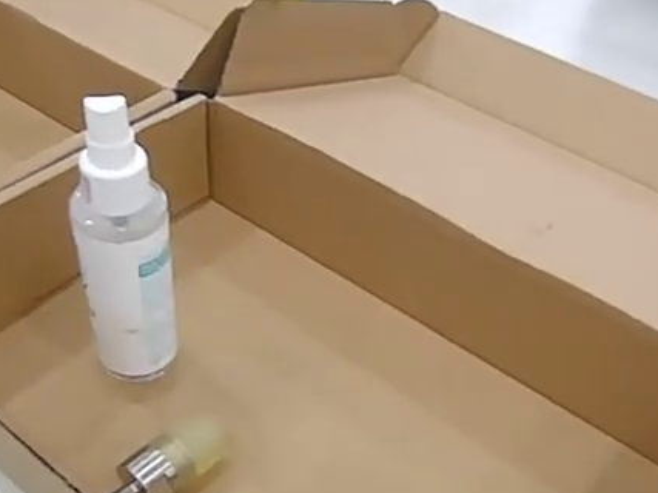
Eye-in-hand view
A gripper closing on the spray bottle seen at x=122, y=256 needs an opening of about 4 centimeters.
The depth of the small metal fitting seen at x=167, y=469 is 31 centimeters.
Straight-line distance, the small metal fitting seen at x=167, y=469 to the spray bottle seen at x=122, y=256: 9 centimeters.
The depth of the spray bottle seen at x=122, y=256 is 30 centimeters.
